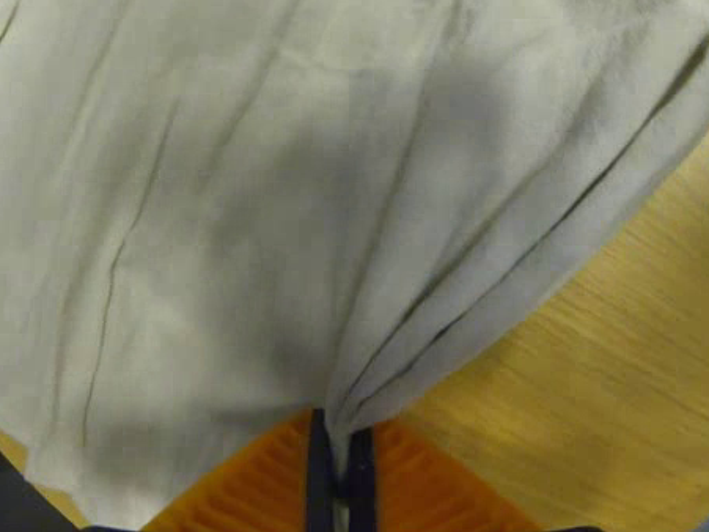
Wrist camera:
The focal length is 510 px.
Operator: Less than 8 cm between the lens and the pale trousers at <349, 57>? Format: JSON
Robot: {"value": false}
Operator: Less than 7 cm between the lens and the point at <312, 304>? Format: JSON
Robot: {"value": false}
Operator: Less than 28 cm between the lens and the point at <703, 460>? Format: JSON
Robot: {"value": true}
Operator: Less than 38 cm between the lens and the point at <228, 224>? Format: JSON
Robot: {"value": true}
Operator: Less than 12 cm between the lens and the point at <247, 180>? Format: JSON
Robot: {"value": false}
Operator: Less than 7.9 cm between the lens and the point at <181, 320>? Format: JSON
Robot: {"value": false}
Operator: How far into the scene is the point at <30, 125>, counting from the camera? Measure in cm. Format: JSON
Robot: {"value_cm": 19.5}
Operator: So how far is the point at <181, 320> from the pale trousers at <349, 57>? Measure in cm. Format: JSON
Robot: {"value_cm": 12.0}
